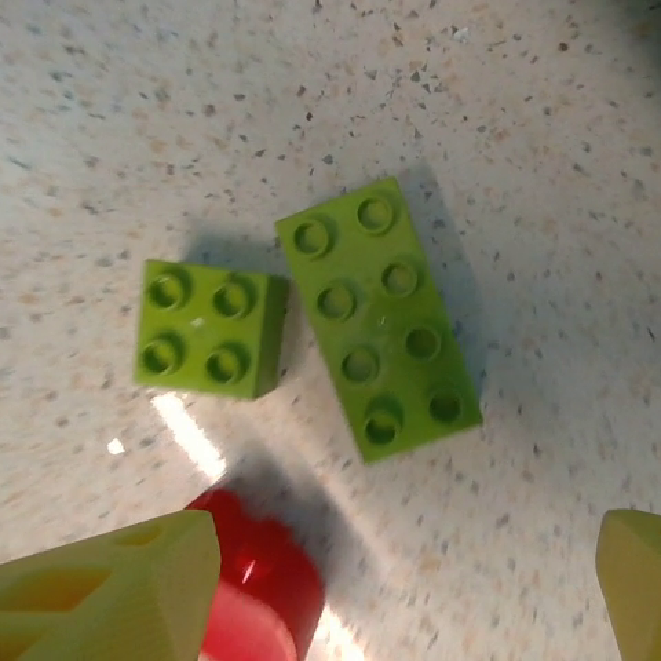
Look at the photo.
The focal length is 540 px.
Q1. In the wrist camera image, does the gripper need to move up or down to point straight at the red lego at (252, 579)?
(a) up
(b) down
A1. (b) down

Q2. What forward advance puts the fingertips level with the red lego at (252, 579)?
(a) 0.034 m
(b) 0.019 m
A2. (b) 0.019 m

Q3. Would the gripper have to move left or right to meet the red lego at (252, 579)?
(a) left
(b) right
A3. (a) left

